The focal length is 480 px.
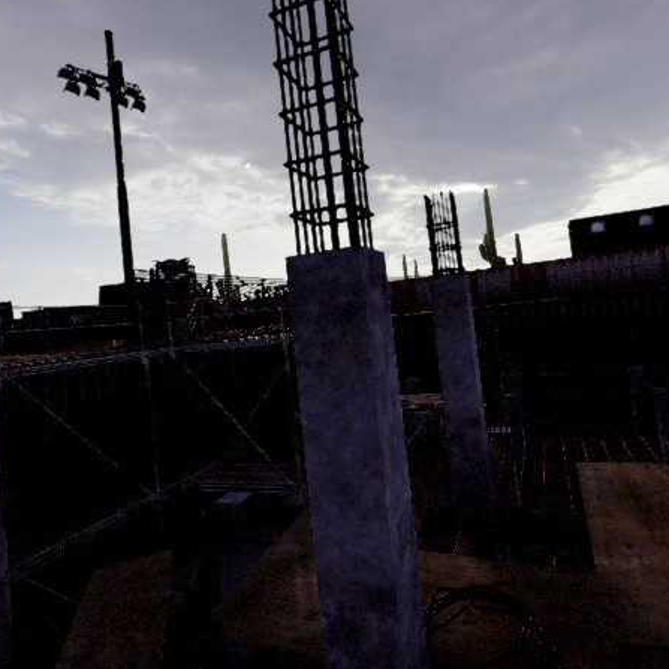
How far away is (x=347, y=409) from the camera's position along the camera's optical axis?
3526mm

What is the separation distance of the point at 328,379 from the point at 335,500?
880 millimetres

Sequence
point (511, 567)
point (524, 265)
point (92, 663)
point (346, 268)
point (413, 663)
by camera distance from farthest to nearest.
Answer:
1. point (524, 265)
2. point (511, 567)
3. point (92, 663)
4. point (413, 663)
5. point (346, 268)

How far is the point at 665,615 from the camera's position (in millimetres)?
5274

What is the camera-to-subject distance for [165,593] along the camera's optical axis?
7.37 m

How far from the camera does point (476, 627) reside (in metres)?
5.51

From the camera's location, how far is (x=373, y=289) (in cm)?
360

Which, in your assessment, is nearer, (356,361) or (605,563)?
(356,361)

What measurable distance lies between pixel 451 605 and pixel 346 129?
5530 millimetres

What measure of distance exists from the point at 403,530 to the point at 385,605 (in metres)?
0.50

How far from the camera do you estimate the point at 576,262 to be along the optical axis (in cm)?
2661

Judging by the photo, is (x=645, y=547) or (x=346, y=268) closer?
(x=346, y=268)

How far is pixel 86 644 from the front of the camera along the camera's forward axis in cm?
646

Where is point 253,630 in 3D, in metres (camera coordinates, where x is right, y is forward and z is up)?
(-0.90, 6.09, -3.45)

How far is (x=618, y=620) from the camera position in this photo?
17.5 ft

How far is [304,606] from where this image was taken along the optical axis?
6404 mm

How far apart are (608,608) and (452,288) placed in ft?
15.6

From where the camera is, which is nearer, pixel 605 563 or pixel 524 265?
pixel 605 563

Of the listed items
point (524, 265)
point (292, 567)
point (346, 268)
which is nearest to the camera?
point (346, 268)

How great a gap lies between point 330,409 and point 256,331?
65.5ft

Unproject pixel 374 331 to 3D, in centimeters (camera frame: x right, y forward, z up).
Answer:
(32, 355, 4)

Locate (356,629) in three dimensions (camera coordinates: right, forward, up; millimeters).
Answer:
(190, 3632, -2083)

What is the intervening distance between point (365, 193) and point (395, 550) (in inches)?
107
